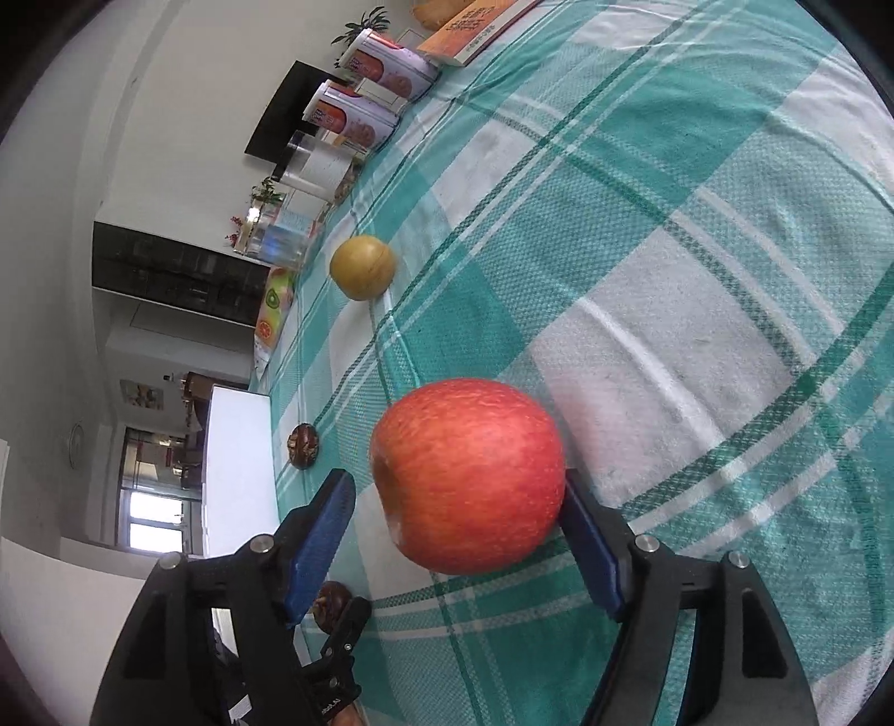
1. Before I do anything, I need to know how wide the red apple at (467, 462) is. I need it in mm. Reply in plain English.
The red apple at (467, 462) has a width of 57mm.
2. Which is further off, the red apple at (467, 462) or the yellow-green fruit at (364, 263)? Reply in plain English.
Of the pair the red apple at (467, 462) and the yellow-green fruit at (364, 263), the one farther out is the yellow-green fruit.
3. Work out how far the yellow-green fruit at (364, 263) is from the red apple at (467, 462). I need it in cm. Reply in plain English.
The yellow-green fruit at (364, 263) and the red apple at (467, 462) sit about 18.4cm from each other.
